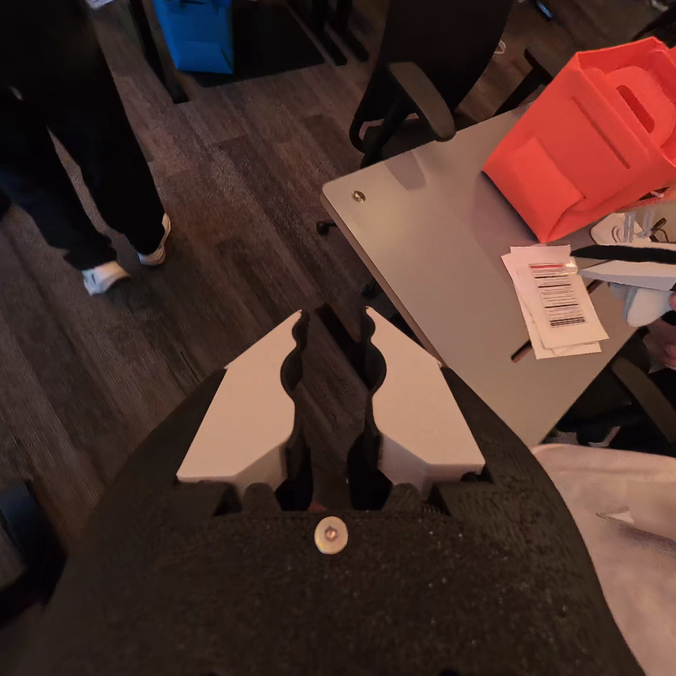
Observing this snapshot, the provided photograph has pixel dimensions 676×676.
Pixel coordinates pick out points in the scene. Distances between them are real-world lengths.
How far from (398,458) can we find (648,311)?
337 mm

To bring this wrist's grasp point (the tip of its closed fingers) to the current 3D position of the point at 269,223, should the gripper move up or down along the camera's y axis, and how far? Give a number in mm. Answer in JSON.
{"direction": "up", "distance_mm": 538}

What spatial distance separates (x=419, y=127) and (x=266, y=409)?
1257 millimetres

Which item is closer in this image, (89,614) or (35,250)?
(89,614)

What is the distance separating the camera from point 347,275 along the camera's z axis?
55.31 inches

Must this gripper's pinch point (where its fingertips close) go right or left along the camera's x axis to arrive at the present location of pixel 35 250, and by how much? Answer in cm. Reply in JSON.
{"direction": "left", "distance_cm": 117.0}

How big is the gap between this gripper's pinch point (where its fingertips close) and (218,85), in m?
2.007

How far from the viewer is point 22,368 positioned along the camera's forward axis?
0.987 meters

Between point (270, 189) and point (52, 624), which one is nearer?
point (52, 624)

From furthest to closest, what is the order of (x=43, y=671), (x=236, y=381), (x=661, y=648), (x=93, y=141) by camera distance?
(x=93, y=141)
(x=661, y=648)
(x=236, y=381)
(x=43, y=671)

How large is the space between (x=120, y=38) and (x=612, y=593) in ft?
8.161

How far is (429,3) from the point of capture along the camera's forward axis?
2.416 ft

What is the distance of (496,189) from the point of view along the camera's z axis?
0.804 m

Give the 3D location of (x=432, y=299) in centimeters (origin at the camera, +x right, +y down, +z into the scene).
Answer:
(21.7, -8.9, 65.2)

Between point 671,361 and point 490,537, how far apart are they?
0.374 m

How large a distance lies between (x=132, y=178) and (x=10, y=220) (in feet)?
2.414

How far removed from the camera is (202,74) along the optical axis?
150.6 cm

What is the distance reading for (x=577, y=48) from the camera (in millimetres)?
2590

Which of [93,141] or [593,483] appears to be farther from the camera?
[93,141]

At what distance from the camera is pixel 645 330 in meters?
0.861

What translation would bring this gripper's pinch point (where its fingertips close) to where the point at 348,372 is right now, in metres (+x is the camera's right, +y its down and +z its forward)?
(0.048, 0.170, 1.118)

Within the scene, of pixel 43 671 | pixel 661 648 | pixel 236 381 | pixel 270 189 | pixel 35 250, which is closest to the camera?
pixel 43 671

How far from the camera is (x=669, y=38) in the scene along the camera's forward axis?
2077 mm

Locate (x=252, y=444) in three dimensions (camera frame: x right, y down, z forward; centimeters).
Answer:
(-2.1, 2.6, 6.9)

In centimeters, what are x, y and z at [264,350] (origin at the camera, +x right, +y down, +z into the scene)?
(-2.6, 0.4, 10.2)

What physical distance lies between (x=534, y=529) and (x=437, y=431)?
0.026 metres

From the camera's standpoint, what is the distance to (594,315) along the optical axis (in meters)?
0.762
